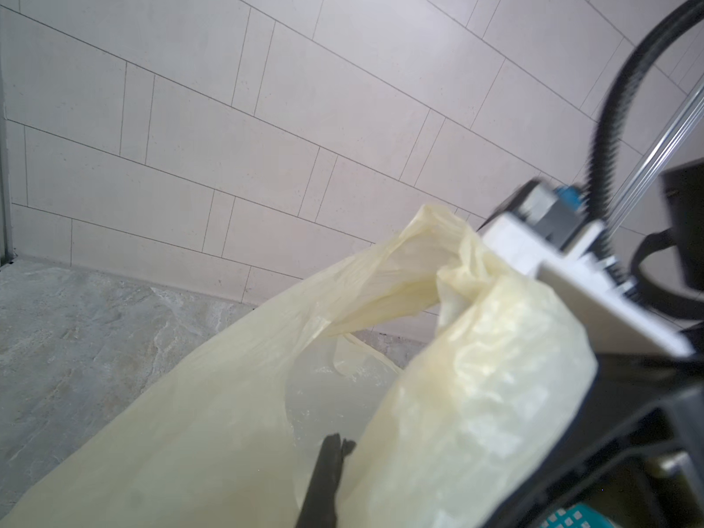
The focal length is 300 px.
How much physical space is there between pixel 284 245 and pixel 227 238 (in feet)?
0.359

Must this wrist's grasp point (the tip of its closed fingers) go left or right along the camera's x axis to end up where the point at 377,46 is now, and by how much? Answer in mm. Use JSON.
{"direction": "right", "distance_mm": 46}

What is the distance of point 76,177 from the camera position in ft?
1.519

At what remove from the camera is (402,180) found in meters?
0.614

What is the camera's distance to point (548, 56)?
0.593m

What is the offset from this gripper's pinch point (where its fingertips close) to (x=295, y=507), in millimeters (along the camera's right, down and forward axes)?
(-46, 152, 164)

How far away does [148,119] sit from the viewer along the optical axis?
1.520ft

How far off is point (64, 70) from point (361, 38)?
443 millimetres

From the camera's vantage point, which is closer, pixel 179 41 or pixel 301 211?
pixel 179 41

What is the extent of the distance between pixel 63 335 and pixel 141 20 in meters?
0.423

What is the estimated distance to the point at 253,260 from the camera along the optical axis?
0.593 m

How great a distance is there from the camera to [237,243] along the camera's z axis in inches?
22.53

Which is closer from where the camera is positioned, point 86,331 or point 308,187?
point 86,331

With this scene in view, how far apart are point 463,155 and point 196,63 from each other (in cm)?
50.5

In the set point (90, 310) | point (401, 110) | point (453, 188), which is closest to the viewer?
point (90, 310)

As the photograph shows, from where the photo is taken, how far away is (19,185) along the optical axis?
445 mm

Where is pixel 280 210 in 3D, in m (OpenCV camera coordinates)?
(-0.141, -0.096, 0.571)

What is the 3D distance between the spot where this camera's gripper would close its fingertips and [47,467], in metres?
0.341

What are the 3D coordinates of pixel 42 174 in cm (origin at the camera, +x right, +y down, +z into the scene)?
(-49.2, -13.2, 44.8)

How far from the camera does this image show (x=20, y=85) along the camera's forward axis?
0.405 meters

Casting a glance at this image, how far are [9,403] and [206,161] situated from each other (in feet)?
1.271

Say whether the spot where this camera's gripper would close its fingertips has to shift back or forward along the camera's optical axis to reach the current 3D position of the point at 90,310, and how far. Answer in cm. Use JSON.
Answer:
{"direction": "forward", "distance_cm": 32.7}

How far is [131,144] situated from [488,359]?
595 millimetres

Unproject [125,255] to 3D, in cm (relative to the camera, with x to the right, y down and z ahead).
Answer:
(-41.9, -1.4, 52.5)

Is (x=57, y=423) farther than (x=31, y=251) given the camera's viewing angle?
No

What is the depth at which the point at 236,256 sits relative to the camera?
581mm

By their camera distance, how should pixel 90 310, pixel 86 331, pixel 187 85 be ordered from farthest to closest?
1. pixel 187 85
2. pixel 90 310
3. pixel 86 331
